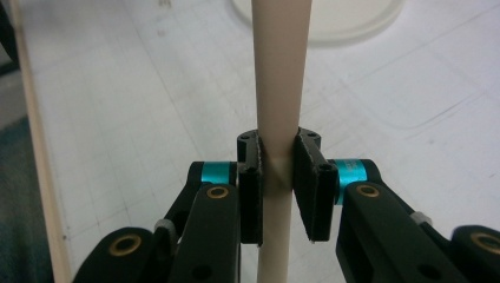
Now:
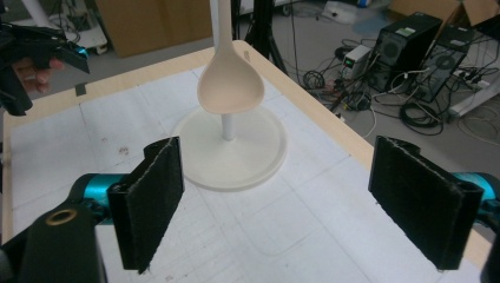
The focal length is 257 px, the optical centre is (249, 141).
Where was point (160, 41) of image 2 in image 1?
out of view
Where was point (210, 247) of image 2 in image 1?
[308, 116]
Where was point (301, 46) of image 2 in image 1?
out of view
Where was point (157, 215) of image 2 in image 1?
on the gripper
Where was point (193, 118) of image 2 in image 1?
out of view
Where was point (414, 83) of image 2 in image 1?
out of view
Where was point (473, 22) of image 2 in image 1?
out of view
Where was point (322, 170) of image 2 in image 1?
[467, 18]
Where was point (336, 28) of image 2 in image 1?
out of view
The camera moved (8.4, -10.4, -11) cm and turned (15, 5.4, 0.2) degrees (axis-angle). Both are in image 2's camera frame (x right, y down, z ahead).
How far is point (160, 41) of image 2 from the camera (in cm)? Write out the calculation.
Match in image 1: out of view, so can't triangulate
Estimated depth ≈ 189.3 cm
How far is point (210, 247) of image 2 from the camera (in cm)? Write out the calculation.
Match in image 1: (308, 116)
Lens distortion: small
Without the rotation = (308, 116) rotated by (-15, -5.4, -0.2) degrees = (283, 183)
Shift in x = 283 - 210 = 73 px
Pixels from centre = 283 - 249 = 34 px
Depth = (focal length × move right - pixels from centre × move ahead) / shift = (257 × 8.4 - 34 × (-11)) / 73 = (2158.8 - (-374)) / 73 = 2532.8 / 73 = 34.7 cm
